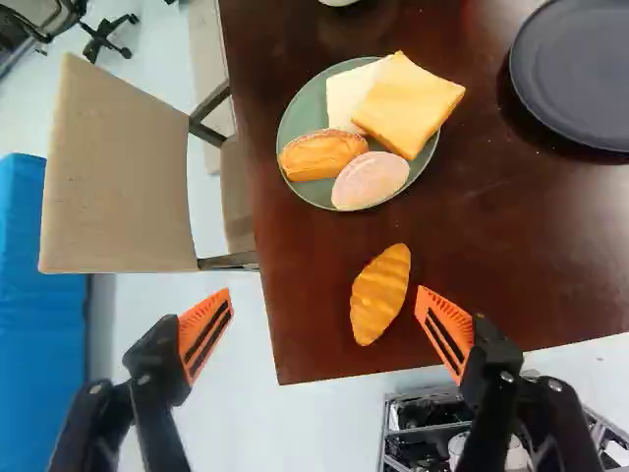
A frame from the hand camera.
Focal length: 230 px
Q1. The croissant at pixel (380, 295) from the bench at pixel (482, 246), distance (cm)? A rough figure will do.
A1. 15 cm.

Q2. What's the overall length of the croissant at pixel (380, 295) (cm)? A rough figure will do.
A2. 13 cm.

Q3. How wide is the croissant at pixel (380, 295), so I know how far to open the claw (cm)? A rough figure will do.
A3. 7 cm.

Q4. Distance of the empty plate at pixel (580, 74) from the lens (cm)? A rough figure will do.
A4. 29 cm.

